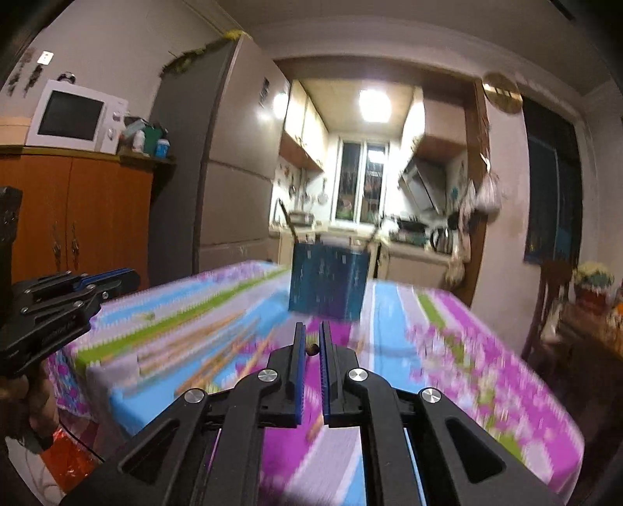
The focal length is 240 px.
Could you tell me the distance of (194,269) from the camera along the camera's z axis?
90.6cm

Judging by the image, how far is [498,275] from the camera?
1.167 meters

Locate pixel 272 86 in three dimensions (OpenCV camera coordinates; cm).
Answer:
(-20.7, -97.4, 103.3)

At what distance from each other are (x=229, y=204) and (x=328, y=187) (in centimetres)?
271.9

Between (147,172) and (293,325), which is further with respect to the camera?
(147,172)

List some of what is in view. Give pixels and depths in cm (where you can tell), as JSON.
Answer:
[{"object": "orange cabinet", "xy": [78, 214]}, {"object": "flowered tablecloth", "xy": [486, 370], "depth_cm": 26.6}, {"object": "blue slotted utensil holder", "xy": [329, 283], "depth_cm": 43.6}, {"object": "microwave", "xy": [73, 116]}]

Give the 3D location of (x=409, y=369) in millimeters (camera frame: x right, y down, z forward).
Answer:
(136, 143, 288)

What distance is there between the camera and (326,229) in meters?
3.279

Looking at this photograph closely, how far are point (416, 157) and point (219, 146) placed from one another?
1.855 metres

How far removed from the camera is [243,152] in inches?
39.23

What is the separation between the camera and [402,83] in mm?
1320

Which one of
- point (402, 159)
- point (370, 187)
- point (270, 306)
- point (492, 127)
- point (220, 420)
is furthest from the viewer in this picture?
point (370, 187)

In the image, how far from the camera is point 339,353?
9.7cm

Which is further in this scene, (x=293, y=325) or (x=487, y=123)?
(x=487, y=123)

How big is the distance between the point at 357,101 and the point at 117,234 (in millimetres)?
2620

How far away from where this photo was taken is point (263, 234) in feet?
4.376

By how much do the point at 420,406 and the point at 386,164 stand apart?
12.437ft

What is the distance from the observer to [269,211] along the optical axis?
134.1 cm
